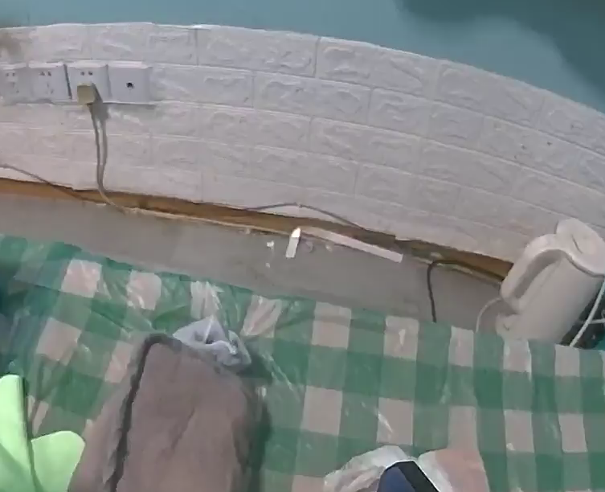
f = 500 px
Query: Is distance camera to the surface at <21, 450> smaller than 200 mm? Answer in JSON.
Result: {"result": false}
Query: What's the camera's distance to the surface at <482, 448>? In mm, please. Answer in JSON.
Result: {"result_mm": 353}
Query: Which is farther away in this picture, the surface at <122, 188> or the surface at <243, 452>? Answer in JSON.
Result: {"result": "surface at <122, 188>"}
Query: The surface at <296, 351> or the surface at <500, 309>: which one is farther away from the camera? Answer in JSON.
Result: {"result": "surface at <500, 309>"}
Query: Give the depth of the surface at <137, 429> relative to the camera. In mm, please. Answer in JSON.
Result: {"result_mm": 258}
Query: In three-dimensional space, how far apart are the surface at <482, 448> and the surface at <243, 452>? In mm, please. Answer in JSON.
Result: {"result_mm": 193}
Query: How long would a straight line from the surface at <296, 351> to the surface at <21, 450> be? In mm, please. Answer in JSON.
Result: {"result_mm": 217}
